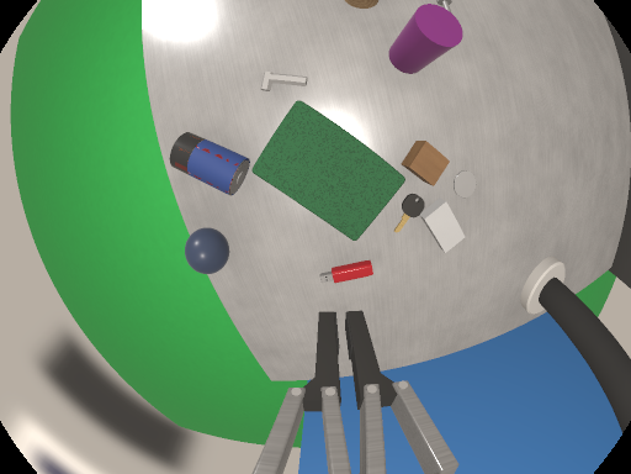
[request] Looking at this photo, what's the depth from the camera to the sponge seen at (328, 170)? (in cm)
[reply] 15.3 cm.
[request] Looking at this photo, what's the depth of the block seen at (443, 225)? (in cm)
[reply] 17.8 cm.
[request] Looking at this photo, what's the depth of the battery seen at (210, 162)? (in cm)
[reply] 15.0 cm.
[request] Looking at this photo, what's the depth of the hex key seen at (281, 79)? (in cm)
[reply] 14.5 cm.
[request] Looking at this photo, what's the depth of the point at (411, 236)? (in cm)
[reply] 19.8 cm.
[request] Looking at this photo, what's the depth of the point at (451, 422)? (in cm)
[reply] 30.1 cm.
